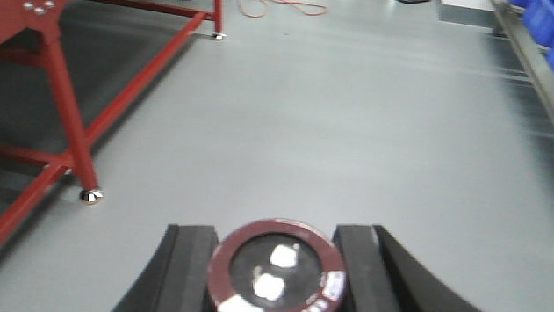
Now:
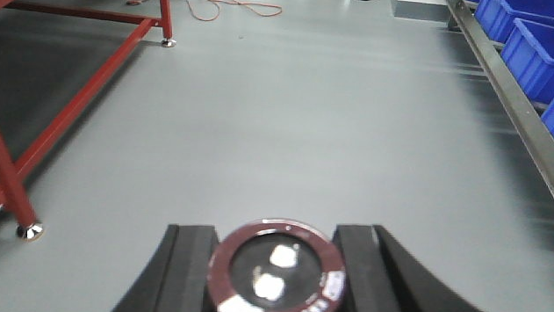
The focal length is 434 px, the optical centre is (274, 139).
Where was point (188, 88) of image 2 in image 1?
[235, 78]
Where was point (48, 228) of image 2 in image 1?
[107, 195]
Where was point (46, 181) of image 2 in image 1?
[106, 153]
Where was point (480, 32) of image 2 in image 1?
[527, 36]
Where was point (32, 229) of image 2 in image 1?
[93, 194]
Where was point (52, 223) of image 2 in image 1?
[110, 190]
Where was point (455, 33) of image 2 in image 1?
[500, 39]
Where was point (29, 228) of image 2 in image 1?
[91, 193]
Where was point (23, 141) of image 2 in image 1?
[86, 117]
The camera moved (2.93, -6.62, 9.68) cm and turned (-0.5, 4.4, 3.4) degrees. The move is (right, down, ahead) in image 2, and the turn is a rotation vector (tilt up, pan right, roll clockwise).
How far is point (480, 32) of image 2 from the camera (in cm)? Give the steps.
Same point in image 1: (527, 36)
Lens distortion: small
With the camera's turn undone = (527, 36) rotated by (0.5, -4.4, -3.4) degrees = (478, 23)
Parallax in y = 23 - 32 = -9 px, too small to triangulate
Depth ≈ 197.6 cm
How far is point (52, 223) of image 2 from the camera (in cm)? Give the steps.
Same point in image 1: (110, 190)
Lens distortion: small
With the camera's turn undone = (110, 190) rotated by (0.5, -4.4, -3.4) degrees = (74, 199)
Parallax in y = 199 - 223 = -24 px
Pixels from centre = 199 - 139 = 60 px
Depth = (focal length · move down - pixels from centre · move ahead) / parallax = (434 · (-6.62) - 60 · 9.68) / (-24) = (-2873.08 - 580.8) / (-24) = -3453.88 / (-24) = 143.9 cm
